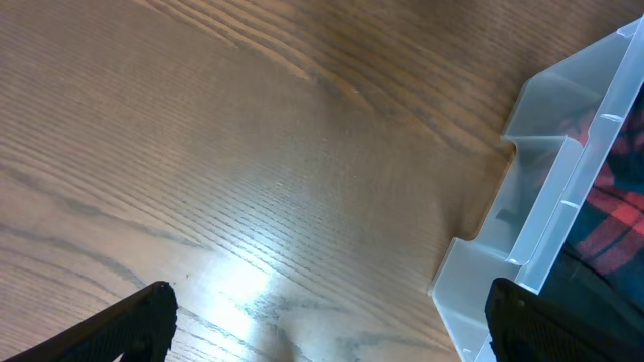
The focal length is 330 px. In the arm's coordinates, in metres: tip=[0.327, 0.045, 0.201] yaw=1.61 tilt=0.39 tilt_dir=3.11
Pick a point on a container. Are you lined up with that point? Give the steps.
Container: at (557, 186)
Where the gripper would land: (316, 203)
Offset right in the image ≈ 0.140 m
Offset up in the image ≈ 0.027 m
Image right, in the arm's axes = (cos(yaw), sin(yaw)) = (cos(1.61), sin(1.61)) = (-0.039, 0.999)
Image up, in the arm's axes = (-sin(yaw), cos(yaw)) = (-0.999, -0.039)
Move = offset right * image right + offset up * image up = 0.140 * (-0.039, 0.999) + 0.027 * (-0.999, -0.039) = (-0.032, 0.139) m
New position = tip + move = (0.327, 0.045) + (-0.032, 0.139) = (0.295, 0.184) m
Length of the move = sqrt((-0.032)^2 + 0.139^2) = 0.143 m
Lined up (within 0.02 m)? 0.143 >= 0.02, so no
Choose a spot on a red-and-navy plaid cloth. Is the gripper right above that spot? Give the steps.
Red-and-navy plaid cloth: at (607, 232)
Where the gripper would land: (316, 203)
Offset right in the image ≈ 0.214 m
Offset up in the image ≈ -0.010 m
Image right, in the arm's axes = (cos(yaw), sin(yaw)) = (cos(1.61), sin(1.61)) = (-0.039, 0.999)
Image up, in the arm's axes = (-sin(yaw), cos(yaw)) = (-0.999, -0.039)
Move = offset right * image right + offset up * image up = 0.214 * (-0.039, 0.999) + (-0.010) * (-0.999, -0.039) = (0.002, 0.214) m
New position = tip + move = (0.327, 0.045) + (0.002, 0.214) = (0.329, 0.259) m
Length of the move = sqrt(0.002^2 + 0.214^2) = 0.214 m
Lined up (within 0.02 m)? 0.214 >= 0.02, so no
